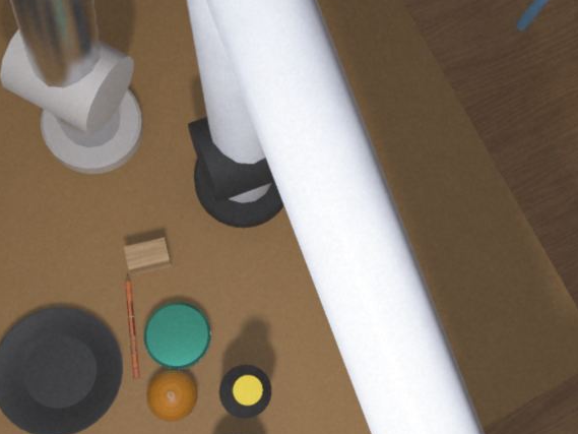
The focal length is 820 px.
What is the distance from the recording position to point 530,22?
6.587 feet

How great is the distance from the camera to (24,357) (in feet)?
3.44

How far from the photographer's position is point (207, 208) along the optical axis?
1083 mm

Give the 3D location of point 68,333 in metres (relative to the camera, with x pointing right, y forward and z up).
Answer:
(-0.283, 1.059, -0.150)

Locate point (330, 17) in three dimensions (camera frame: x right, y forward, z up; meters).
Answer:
(0.061, 1.192, 0.292)

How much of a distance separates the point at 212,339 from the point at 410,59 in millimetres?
493

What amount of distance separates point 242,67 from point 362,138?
0.326ft

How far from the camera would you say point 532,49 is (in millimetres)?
1992

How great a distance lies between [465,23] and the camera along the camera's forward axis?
1993 millimetres

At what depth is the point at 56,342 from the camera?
1.06 m

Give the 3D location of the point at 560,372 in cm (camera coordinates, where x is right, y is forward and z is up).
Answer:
(36.9, 110.3, -21.2)

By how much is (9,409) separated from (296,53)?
0.67 metres

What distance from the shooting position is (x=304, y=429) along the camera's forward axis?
1.06m

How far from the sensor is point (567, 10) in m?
2.02

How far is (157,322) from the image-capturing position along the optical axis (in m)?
1.04
